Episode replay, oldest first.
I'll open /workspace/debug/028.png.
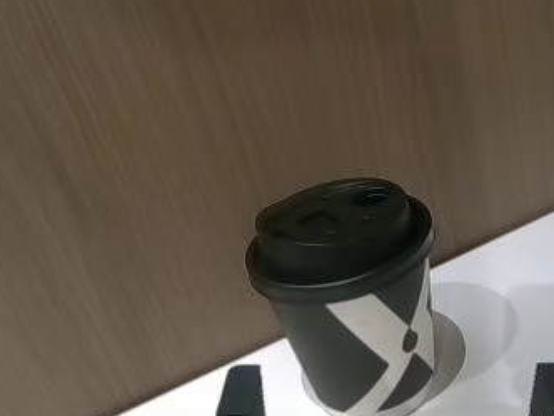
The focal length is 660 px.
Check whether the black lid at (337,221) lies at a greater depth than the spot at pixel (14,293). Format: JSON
{"answer": false}
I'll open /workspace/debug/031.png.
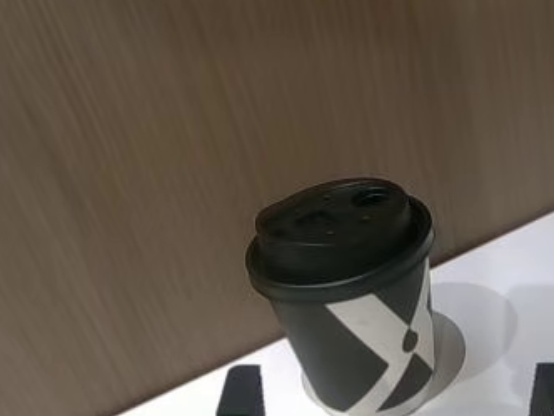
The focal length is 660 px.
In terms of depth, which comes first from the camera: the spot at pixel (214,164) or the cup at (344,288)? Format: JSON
{"answer": "cup at (344,288)"}
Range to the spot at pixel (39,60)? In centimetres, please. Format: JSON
{"answer_cm": 32.2}
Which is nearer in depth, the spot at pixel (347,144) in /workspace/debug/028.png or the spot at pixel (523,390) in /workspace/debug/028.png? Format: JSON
{"answer": "spot at pixel (523,390) in /workspace/debug/028.png"}
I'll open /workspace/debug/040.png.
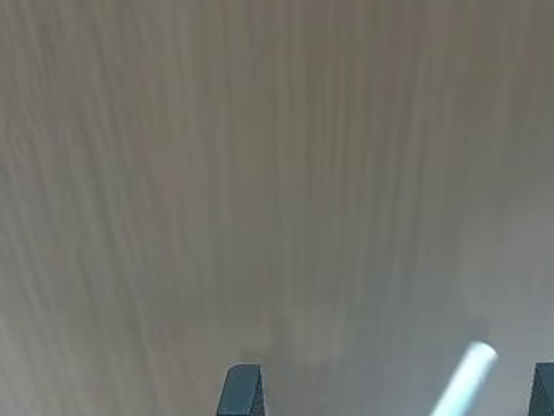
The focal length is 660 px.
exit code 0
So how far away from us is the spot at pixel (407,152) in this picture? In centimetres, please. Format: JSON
{"answer_cm": 24.5}
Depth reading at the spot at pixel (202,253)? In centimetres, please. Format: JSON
{"answer_cm": 22.9}
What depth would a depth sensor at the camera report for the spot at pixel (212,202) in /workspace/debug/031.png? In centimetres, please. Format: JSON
{"answer_cm": 36.6}
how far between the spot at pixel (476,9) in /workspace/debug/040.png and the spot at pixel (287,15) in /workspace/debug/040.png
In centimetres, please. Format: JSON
{"answer_cm": 7.2}
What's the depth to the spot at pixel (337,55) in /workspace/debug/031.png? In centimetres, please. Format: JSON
{"answer_cm": 36.1}
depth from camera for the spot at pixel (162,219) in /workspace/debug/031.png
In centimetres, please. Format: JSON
{"answer_cm": 36.1}
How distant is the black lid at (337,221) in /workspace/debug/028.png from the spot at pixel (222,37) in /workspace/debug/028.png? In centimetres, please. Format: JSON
{"answer_cm": 11.7}
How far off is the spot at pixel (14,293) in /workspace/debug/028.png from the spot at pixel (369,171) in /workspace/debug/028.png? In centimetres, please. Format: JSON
{"answer_cm": 20.0}
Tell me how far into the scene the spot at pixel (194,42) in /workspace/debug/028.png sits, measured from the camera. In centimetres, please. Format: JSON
{"answer_cm": 33.8}
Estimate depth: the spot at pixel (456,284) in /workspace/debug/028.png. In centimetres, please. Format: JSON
{"answer_cm": 39.9}
